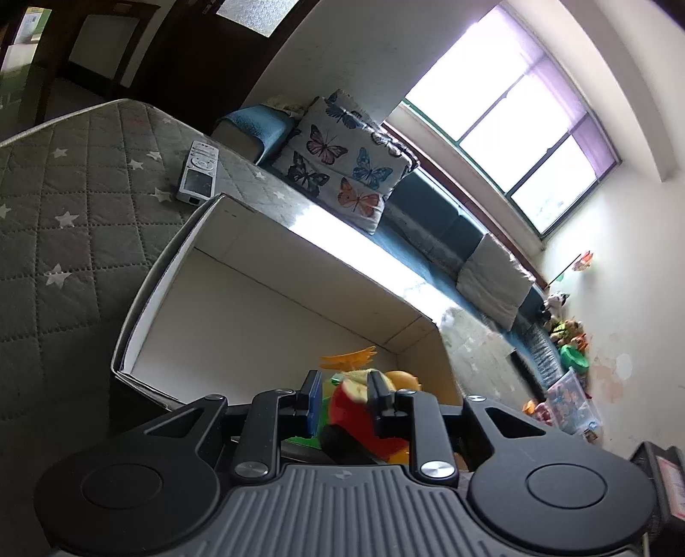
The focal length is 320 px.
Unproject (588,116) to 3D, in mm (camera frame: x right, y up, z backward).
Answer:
(2253, 1716, -1925)

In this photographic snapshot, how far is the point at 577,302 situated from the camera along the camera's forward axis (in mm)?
2146

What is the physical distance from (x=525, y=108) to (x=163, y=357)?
3044 mm

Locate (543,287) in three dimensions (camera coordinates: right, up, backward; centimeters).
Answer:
(180.6, 12.6, -249.9)

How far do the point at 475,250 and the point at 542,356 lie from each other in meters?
0.972

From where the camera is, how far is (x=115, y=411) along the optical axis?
0.126 meters

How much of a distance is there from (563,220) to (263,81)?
2939 mm

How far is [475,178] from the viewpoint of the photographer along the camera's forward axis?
234.9 cm

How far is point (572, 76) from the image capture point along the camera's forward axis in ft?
5.562

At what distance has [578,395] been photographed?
1605 millimetres

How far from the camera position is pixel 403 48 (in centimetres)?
139.2

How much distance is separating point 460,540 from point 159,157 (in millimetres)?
465

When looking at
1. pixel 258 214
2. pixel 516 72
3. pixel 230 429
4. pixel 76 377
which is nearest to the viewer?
pixel 230 429

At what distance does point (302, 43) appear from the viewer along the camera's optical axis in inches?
54.08

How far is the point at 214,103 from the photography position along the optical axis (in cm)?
167.3

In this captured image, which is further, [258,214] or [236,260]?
[236,260]

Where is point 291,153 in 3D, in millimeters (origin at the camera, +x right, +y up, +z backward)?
(-255, 707, -1390)

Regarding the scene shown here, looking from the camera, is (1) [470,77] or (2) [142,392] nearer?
(2) [142,392]

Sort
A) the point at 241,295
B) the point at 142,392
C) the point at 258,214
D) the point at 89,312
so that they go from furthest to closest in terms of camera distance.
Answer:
the point at 241,295 → the point at 258,214 → the point at 89,312 → the point at 142,392

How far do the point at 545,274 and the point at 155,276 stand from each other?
123.79 inches

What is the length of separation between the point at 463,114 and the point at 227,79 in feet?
6.021

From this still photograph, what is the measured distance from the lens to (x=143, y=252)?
24.3cm

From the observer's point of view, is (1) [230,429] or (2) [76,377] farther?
(2) [76,377]
